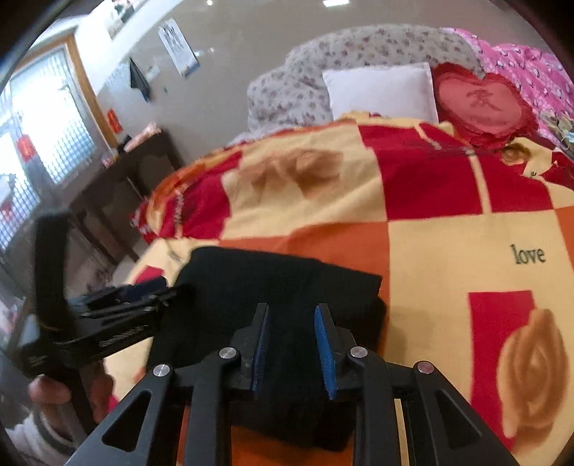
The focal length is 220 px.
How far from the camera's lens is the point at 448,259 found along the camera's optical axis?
0.185 metres

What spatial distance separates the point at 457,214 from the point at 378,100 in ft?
1.852

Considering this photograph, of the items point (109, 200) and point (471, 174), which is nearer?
point (471, 174)

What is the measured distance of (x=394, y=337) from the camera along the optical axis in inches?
6.33

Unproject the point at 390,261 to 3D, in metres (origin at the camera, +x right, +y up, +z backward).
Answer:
(0.106, -0.007, -0.213)

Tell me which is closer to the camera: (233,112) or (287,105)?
(287,105)

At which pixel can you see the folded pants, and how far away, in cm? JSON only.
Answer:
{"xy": [280, 279], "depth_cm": 17.7}

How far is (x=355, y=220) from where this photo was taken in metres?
0.258

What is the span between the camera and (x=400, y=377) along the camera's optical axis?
0.065 metres

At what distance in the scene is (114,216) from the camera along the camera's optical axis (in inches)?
67.61

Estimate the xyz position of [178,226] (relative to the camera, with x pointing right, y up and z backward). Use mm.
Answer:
(-223, 58, -409)

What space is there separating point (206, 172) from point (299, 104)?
583 millimetres

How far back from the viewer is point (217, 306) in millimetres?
183

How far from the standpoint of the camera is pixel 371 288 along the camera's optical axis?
0.483ft

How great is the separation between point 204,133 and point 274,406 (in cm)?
167.8

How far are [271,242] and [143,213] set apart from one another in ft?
5.289

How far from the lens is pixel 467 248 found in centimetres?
18.0
